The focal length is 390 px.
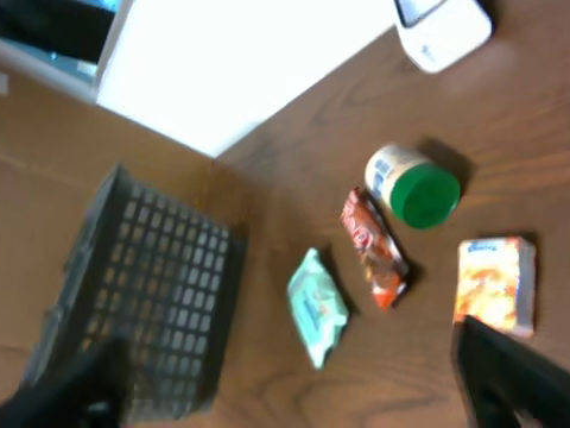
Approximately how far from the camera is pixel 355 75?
2.145 feet

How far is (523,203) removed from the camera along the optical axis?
13.40 inches

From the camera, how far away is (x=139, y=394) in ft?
1.92

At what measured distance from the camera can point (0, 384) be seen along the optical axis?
76.5 centimetres

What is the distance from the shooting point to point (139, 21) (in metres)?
0.73

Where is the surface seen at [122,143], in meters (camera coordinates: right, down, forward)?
(-0.408, -0.178, 0.963)

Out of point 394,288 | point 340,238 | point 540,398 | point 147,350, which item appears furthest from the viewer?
point 147,350

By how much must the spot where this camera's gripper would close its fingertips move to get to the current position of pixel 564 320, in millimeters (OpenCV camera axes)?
(207, 44, 189)

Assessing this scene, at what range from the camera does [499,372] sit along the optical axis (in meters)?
0.08

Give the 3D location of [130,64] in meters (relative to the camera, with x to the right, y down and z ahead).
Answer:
(-0.343, -0.330, 0.845)

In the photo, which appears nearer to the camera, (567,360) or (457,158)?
(567,360)

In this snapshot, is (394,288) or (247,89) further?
(247,89)

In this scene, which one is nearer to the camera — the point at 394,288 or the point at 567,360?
the point at 567,360

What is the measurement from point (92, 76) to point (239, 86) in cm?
38.6

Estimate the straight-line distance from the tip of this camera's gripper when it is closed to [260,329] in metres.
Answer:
0.54

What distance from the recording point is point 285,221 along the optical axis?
669mm

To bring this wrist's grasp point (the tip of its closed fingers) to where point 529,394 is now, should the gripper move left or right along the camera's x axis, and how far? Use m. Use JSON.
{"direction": "right", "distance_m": 0.045}

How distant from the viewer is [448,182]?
1.241 feet

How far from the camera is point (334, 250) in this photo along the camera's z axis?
532 millimetres

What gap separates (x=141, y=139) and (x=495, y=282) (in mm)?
904

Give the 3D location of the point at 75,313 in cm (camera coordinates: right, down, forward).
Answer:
(-30.0, 14.2, 54.8)

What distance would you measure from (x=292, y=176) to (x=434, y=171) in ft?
1.19

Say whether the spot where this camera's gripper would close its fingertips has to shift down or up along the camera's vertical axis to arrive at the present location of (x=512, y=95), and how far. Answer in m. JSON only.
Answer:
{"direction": "up", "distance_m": 0.154}

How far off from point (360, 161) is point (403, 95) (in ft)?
0.35

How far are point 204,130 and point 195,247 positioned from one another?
1.386ft

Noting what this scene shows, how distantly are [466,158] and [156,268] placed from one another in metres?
0.49

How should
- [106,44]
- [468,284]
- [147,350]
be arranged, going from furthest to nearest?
[106,44] > [147,350] > [468,284]
